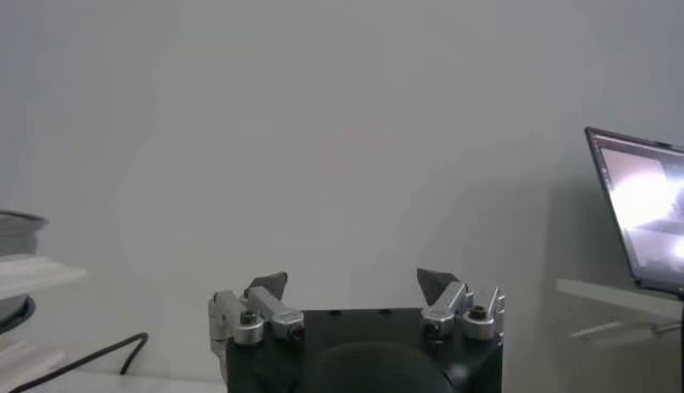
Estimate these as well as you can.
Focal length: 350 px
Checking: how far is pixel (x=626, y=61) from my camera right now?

around 68.0 centimeters

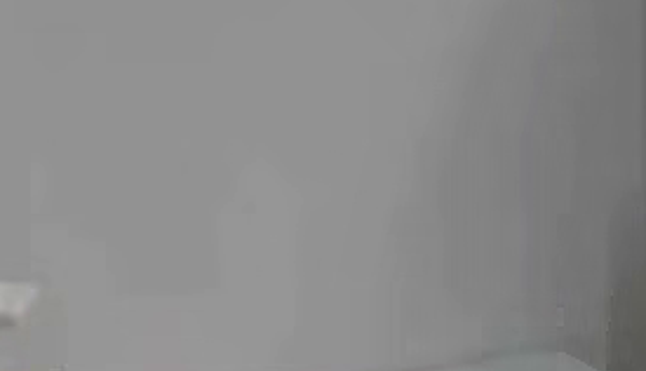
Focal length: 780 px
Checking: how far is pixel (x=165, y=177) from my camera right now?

around 69.7 centimeters

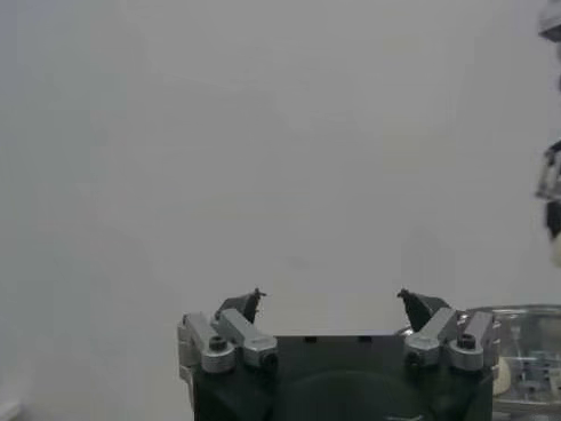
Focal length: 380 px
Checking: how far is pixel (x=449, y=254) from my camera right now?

around 67.8 centimeters

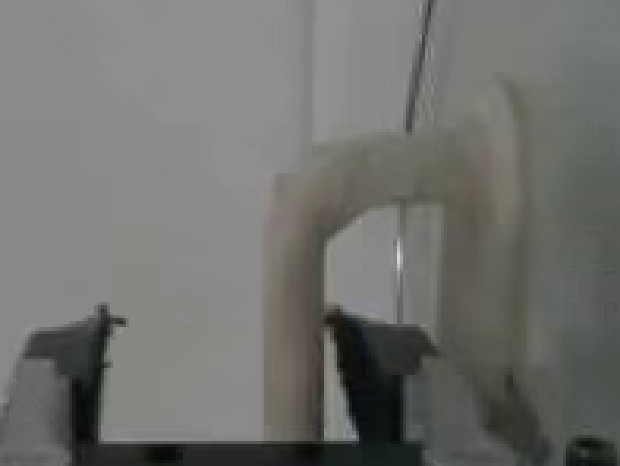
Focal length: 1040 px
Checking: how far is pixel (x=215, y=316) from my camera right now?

around 55.7 centimeters

